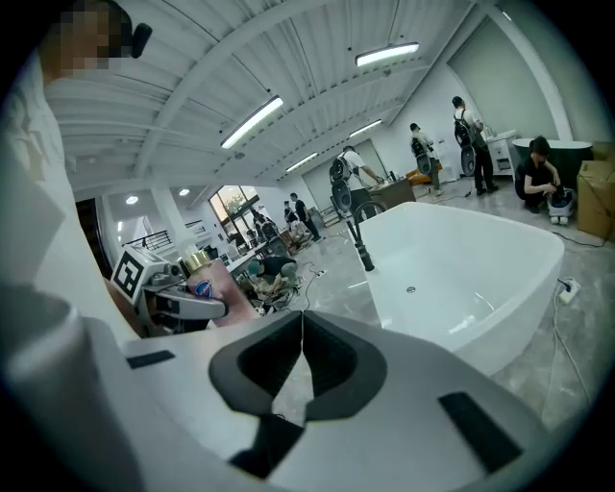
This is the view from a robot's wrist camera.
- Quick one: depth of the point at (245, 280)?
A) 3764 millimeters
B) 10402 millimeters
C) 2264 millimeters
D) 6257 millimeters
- C)
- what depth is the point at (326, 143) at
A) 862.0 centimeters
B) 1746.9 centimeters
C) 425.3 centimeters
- C)
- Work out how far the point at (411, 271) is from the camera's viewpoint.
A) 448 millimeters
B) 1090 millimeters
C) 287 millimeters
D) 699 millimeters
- B)
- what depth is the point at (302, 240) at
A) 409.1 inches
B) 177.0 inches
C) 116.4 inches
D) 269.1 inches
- B)
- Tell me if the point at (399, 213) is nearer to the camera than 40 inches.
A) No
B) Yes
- A)
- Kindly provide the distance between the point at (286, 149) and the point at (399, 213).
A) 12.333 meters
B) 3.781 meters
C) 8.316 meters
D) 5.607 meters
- B)
